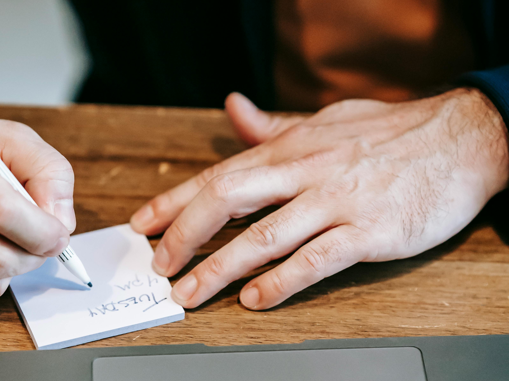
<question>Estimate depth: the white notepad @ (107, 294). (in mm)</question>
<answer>394 mm</answer>
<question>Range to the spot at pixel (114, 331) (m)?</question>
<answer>0.378 m</answer>
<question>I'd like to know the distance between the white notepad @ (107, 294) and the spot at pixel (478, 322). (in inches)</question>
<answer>6.7 in</answer>
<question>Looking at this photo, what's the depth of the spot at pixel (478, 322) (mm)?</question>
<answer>391 mm</answer>
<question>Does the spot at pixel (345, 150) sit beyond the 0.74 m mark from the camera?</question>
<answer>no</answer>
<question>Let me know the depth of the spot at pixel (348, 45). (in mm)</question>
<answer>576 mm</answer>
